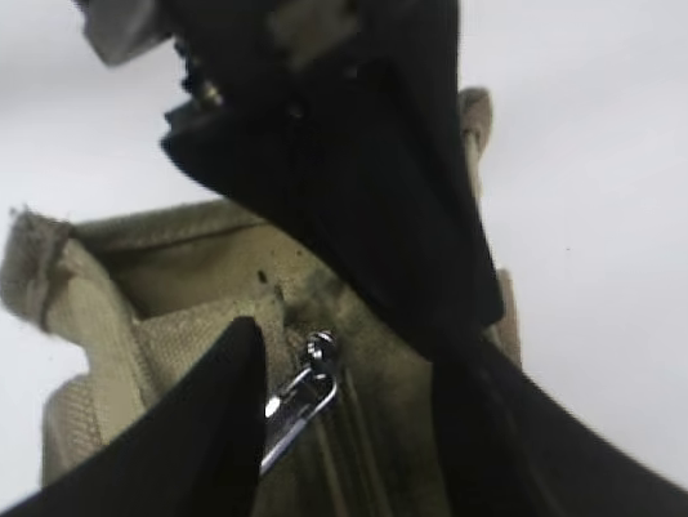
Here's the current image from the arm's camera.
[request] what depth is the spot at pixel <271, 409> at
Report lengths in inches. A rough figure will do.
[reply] 5 in.
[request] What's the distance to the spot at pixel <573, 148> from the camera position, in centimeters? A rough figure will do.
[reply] 32 cm.
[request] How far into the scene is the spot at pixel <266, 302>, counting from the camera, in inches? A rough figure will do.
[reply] 5 in.
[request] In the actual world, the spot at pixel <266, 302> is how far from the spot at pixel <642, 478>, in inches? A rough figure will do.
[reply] 3 in.
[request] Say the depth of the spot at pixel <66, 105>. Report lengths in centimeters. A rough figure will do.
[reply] 30 cm.
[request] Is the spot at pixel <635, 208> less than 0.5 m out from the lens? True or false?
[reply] True.
